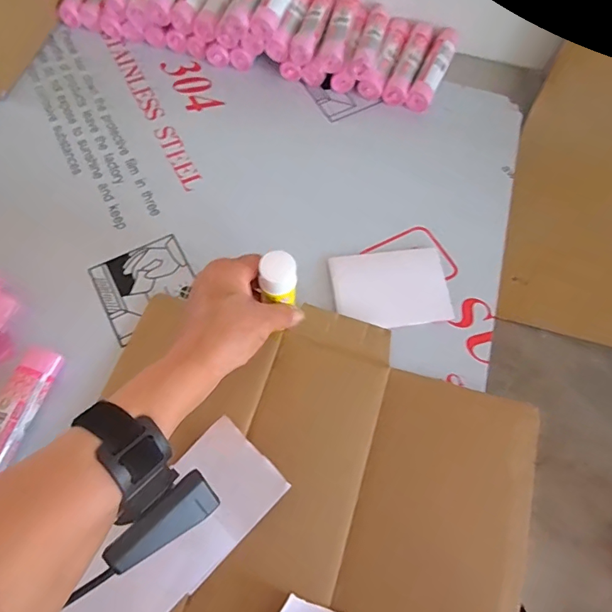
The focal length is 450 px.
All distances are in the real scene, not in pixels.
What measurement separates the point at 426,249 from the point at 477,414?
0.575 feet

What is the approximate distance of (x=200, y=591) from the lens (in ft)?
1.12

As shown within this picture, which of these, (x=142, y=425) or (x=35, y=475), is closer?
(x=35, y=475)

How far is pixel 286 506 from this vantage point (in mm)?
374

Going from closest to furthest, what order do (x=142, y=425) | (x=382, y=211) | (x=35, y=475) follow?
1. (x=35, y=475)
2. (x=142, y=425)
3. (x=382, y=211)

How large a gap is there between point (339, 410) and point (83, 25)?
575 millimetres

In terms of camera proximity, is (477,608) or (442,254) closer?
(477,608)

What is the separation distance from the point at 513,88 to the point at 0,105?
637 mm

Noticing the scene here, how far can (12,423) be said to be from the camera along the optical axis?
37.0cm

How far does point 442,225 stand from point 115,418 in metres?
0.52

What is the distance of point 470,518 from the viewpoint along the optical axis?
36.2 centimetres

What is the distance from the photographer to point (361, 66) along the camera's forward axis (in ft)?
1.70

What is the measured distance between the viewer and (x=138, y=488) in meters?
0.28

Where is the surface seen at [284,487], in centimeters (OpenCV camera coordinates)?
(-1.7, 14.3, 35.8)

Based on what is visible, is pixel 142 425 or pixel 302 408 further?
pixel 302 408

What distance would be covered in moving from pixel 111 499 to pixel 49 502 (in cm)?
3.3

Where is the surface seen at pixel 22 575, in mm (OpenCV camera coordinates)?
(-132, 126, 213)

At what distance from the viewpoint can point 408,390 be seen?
408mm

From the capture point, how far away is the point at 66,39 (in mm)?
571

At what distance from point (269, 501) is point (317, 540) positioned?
5.1 centimetres

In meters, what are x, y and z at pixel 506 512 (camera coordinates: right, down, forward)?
(0.160, 0.164, 0.362)

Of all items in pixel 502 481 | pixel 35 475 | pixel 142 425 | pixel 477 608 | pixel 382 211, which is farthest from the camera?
pixel 382 211

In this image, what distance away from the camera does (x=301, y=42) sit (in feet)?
1.70
